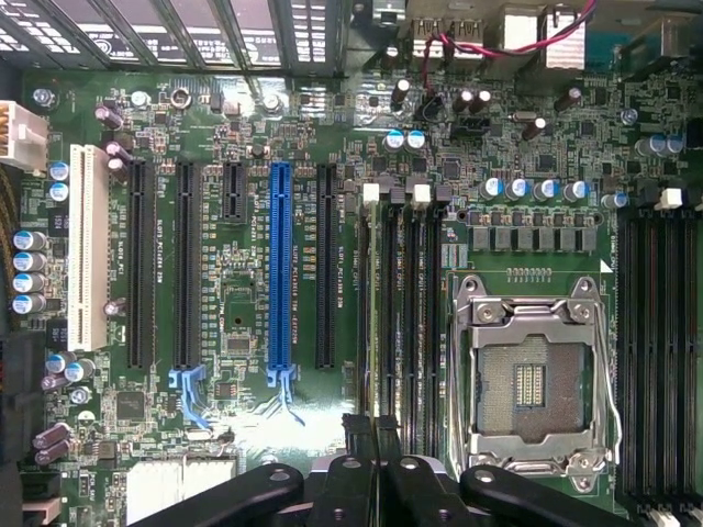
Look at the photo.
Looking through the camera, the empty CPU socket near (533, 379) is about 203 mm away.
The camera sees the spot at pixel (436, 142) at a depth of 204 mm.
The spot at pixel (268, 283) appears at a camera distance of 198 mm.
